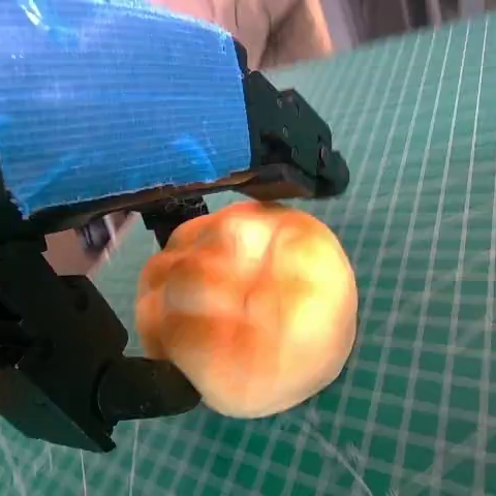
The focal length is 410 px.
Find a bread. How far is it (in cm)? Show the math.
Location: (246, 302)
Edge pixels: (172, 236), (338, 374)
Span in pixels = √((338 - 172)² + (374 - 236)²) = 216 px
Physical span ≈ 6.5 cm
Depth = focal length · physical span / span in pixels = 410 · 6.5 / 216 = 12.3 cm
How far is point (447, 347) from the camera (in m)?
0.127
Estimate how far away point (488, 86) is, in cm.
20.1
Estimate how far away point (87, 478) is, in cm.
15.2
